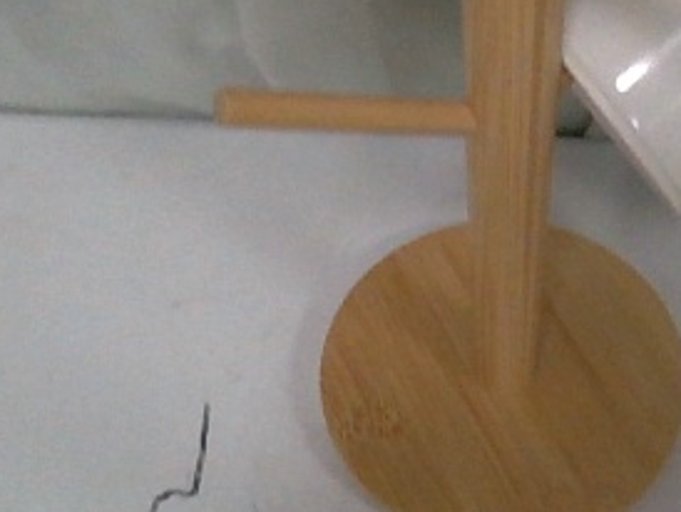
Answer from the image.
Which is nearer to us in this shot, the spot at (677,13) or the spot at (500,374)?
Of the spot at (677,13) and the spot at (500,374), nearest the camera position is the spot at (677,13).
Less than 0.2 m from the camera: is that where the spot at (279,344) is? True or false?
False.
Compute the norm of the vector from the spot at (379,182) to the spot at (500,374). Use meters.
The estimated distance from the spot at (500,374) to the spot at (379,182) is 0.122 m.
Can you tell me which is farther away, the spot at (520,100) or the spot at (282,1)?
Of the spot at (520,100) and the spot at (282,1), the one farther from the camera is the spot at (282,1).
How far back from the spot at (388,311) is the spot at (379,182) along the optical axis, in meters?
Seen from the camera, the spot at (379,182) lies further off than the spot at (388,311) by about 0.056 m.
How far apart, point to point, are the spot at (388,311) and the spot at (282,1), in meters?
In the real scene, the spot at (388,311) and the spot at (282,1) are separated by 0.111 m, point to point.
